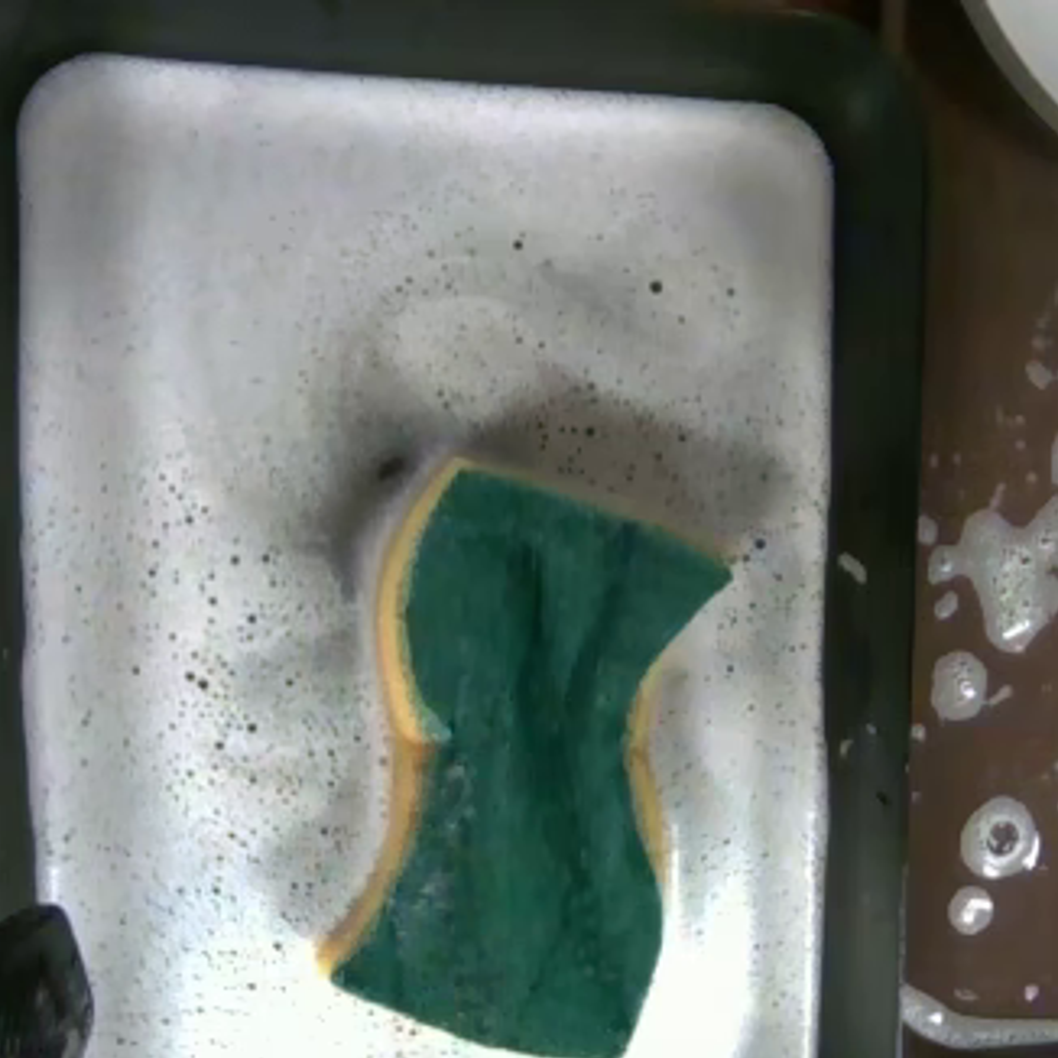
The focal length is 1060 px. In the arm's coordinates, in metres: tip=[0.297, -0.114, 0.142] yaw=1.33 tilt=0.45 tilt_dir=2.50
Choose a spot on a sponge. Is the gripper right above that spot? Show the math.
Sponge: pixel (540, 595)
Going straight down, the gripper lands at: (499, 722)
Error right in the image ≈ 0.008 m
Error up in the image ≈ 0.026 m
Image right, in the arm's axes = (cos(yaw), sin(yaw)) = (cos(1.33), sin(1.33)) = (0.238, 0.971)
Image up, in the arm's axes = (-sin(yaw), cos(yaw)) = (-0.971, 0.238)
Move = error right × image right + error up × image up = 0.008 × (0.238, 0.971) + 0.026 × (-0.971, 0.238) = (-0.023, 0.014) m
New position = tip + move = (0.297, -0.114) + (-0.023, 0.014) = (0.274, -0.100) m
Distance to move = √((-0.023)² + 0.014²) = 0.027 m
Lined up (within 0.02 m)? 0.027 ≥ 0.02, so no
